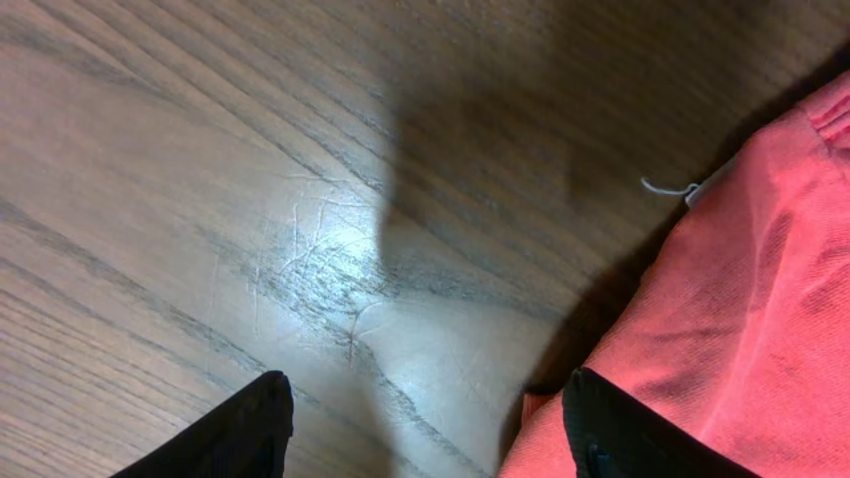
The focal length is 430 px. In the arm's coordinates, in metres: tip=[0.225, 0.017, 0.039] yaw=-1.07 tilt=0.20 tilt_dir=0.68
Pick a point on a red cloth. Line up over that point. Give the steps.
Red cloth: pixel (724, 347)
Where the gripper would land: (431, 299)
Error right in the image ≈ 0.094 m
Error up in the image ≈ -0.010 m
Image right, in the arm's axes = (cos(yaw), sin(yaw)) = (cos(-1.07), sin(-1.07)) = (0.480, -0.877)
Image up, in the arm's axes = (-sin(yaw), cos(yaw)) = (0.877, 0.480)
Move = error right * image right + error up * image up = 0.094 * (0.480, -0.877) + (-0.010) * (0.877, 0.480) = (0.036, -0.087) m
Target = tip + move = (0.225, 0.017) + (0.036, -0.087) = (0.261, -0.070) m
Length of the move = sqrt(0.036^2 + (-0.087)^2) = 0.094 m
Lined up to begin with (within 0.02 m)? 0.094 >= 0.02, so no
